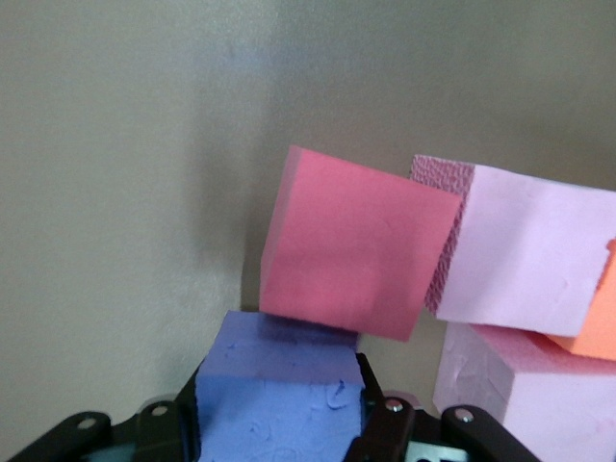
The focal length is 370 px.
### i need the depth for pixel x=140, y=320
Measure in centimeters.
About 19.2 centimeters from the camera.

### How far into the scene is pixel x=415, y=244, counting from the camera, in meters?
Estimated at 0.123 meters.

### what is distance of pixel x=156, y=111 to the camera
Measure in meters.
Somewhere near 0.167 meters.

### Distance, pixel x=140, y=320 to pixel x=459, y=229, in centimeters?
16.1 centimeters or so.

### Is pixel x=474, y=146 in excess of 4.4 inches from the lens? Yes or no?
Yes

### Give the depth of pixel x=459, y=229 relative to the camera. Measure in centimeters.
The depth is 12.9 centimeters.

